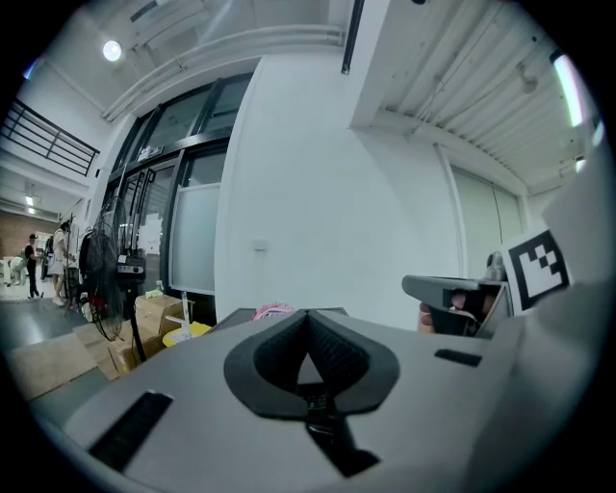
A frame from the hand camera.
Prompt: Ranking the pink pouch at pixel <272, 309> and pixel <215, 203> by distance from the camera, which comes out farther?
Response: Farther: pixel <215, 203>

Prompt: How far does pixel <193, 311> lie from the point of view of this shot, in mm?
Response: It's 1363 mm away.

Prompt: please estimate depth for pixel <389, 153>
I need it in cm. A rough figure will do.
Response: Approximately 115 cm.

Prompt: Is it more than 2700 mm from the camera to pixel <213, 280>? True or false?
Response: false

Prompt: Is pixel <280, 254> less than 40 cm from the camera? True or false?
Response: false

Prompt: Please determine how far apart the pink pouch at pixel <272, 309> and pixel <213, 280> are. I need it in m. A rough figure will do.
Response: Straight line: 1.15 m.

